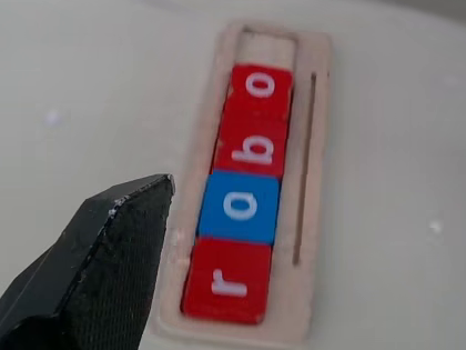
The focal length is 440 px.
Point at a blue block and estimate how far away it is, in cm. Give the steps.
Pixel: (241, 201)
Edges: (203, 202), (276, 211)
Apparent size = sqrt((276 - 203)^2 + (211 - 202)^2) = 74 px
Real size ≈ 2.9 cm
Distance from the camera = focal length * real size / apparent size = 440 * 2.9 / 74 = 17.2 cm
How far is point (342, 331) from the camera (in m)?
0.17
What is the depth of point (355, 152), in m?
0.21
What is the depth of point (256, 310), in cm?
15.7
